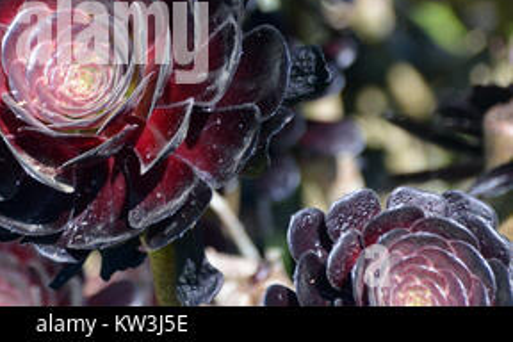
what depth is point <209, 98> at 59.7 cm
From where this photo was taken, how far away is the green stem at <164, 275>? 63.4 cm
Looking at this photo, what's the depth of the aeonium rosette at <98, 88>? 60.5 cm
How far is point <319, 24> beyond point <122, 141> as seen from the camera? 28.7 cm
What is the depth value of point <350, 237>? 61.9 cm
